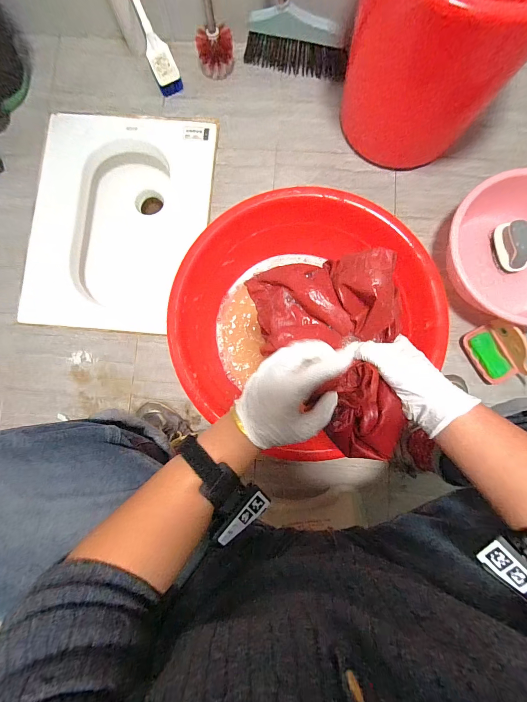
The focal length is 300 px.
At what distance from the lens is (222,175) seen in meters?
0.74

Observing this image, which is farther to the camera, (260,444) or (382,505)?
(382,505)

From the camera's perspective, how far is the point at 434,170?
71.9 cm

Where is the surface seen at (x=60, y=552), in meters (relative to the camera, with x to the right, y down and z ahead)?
(-0.181, 0.180, 0.271)

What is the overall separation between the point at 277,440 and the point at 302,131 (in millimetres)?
765

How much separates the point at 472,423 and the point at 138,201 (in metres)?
0.95

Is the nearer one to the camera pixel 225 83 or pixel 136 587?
pixel 136 587

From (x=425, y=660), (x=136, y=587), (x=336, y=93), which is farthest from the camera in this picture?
(x=336, y=93)

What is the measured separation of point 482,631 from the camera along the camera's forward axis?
177 mm

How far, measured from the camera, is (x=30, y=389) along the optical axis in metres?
0.69

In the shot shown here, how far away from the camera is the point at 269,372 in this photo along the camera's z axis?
0.31 metres

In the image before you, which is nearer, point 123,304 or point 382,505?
point 382,505

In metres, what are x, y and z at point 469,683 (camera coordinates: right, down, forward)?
(0.098, 0.158, 0.144)

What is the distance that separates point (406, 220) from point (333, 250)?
0.23 metres

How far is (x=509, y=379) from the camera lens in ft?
2.16

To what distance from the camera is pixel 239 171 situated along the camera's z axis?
744 mm

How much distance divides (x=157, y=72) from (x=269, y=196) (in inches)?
19.57

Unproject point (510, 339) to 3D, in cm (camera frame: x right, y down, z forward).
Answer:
(51.0, -2.3, 62.6)

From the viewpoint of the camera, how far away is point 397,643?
0.552 ft

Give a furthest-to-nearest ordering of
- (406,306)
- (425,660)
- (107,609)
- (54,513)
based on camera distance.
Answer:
(406,306)
(54,513)
(107,609)
(425,660)

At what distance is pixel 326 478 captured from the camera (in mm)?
663

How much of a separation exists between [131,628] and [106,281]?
2.544 feet

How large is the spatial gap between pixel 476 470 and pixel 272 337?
237 mm
